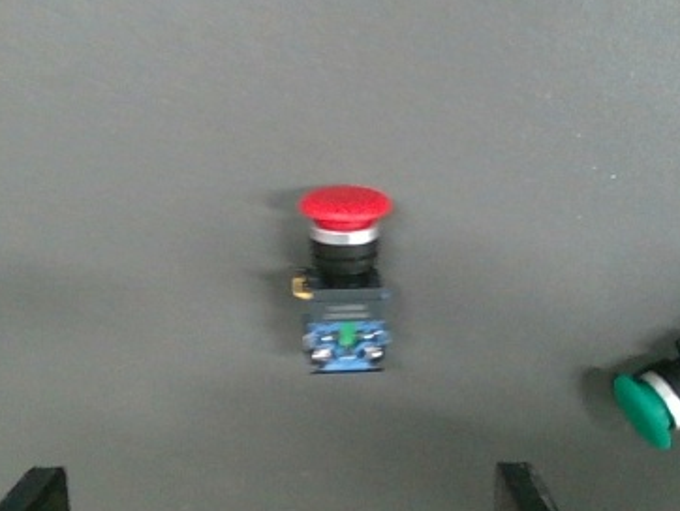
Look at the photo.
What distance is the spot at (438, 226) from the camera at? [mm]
332 millimeters
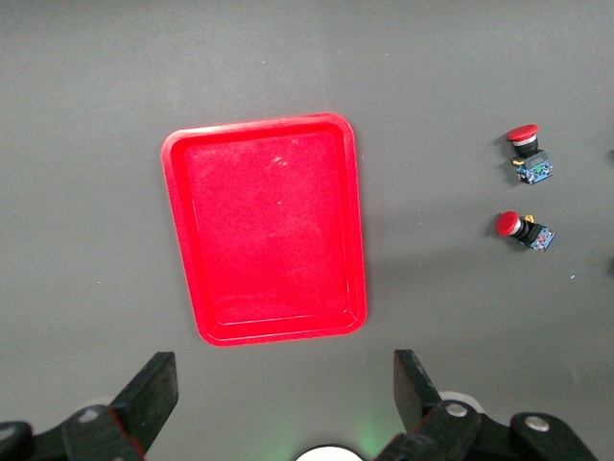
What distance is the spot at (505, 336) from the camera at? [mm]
617 millimeters
